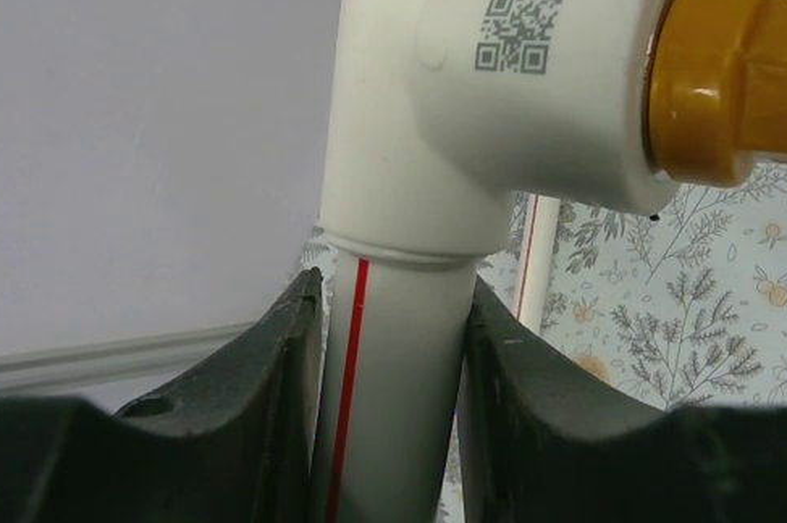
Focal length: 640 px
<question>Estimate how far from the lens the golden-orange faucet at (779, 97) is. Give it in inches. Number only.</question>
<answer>2.9</answer>
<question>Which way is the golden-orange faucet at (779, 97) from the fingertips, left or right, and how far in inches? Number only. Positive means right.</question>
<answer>+1.8</answer>
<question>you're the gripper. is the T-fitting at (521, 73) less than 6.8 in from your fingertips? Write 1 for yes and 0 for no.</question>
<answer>1</answer>
